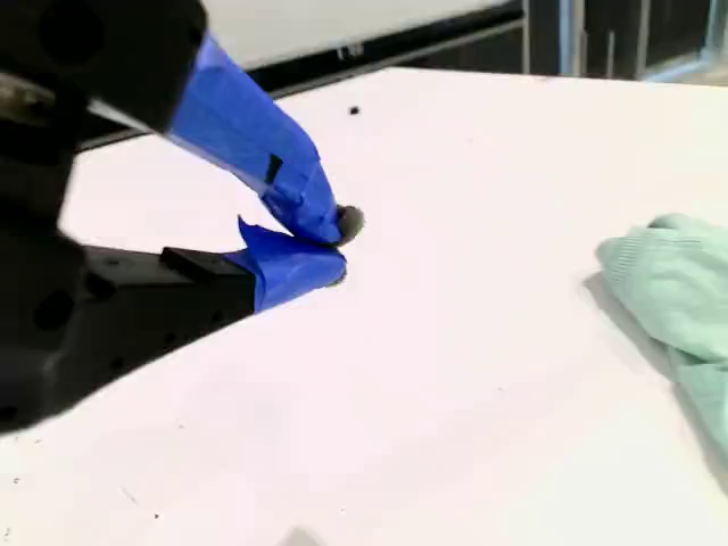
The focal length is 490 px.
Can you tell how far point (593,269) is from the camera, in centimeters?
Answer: roughly 26.8 cm
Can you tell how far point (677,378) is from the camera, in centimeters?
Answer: roughly 18.9 cm
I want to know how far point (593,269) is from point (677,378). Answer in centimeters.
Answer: roughly 9.0 cm
